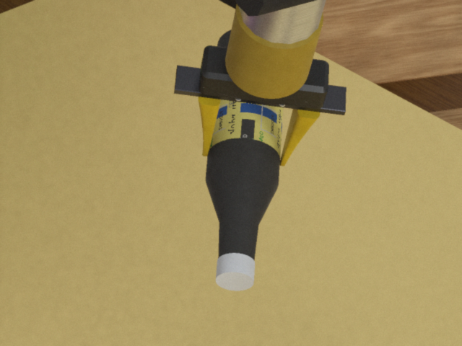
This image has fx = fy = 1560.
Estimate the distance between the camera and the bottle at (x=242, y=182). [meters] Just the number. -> 1.25
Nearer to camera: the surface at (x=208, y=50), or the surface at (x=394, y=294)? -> surface at (x=208, y=50)
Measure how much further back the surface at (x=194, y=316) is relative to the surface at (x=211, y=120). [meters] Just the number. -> 0.22
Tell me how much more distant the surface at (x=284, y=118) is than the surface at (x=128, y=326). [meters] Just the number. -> 0.29
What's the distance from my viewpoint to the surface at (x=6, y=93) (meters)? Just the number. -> 1.80
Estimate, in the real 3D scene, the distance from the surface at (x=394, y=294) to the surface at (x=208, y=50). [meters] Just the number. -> 0.38
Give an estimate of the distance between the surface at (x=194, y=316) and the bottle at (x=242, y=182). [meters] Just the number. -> 0.24
